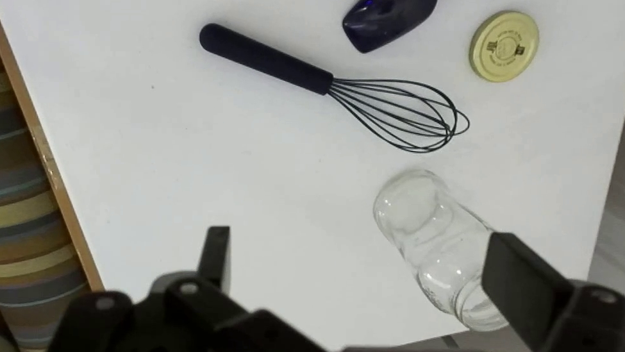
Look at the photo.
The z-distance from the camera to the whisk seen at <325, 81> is 43.2 cm.
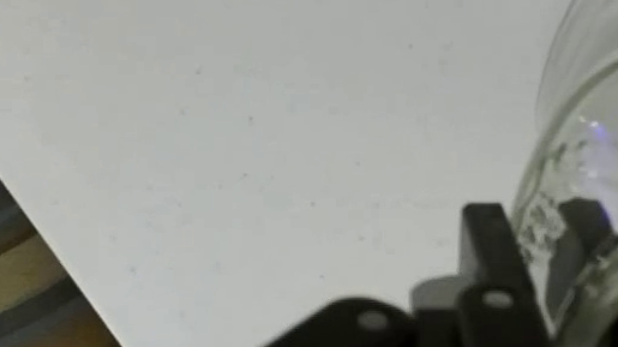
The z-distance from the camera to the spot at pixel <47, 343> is 44.6 cm.
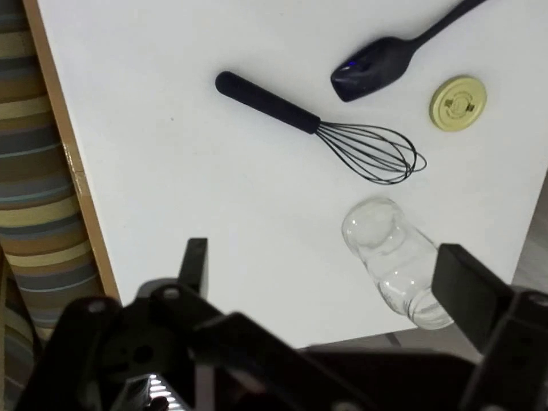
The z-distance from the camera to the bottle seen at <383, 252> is 49.2 cm.
